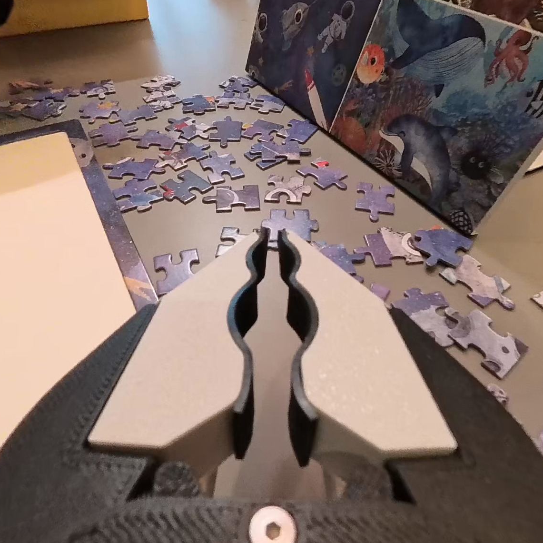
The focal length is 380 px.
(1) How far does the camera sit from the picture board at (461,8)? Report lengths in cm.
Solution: 23.1 cm from the camera.
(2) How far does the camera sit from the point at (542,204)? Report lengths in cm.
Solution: 27.4 cm from the camera.
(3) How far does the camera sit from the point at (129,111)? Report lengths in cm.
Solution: 36.2 cm from the camera.
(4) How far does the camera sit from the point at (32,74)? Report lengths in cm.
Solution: 41.7 cm from the camera.
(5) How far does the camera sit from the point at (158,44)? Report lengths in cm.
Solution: 47.3 cm from the camera.
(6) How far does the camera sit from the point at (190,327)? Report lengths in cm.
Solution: 8.9 cm from the camera.
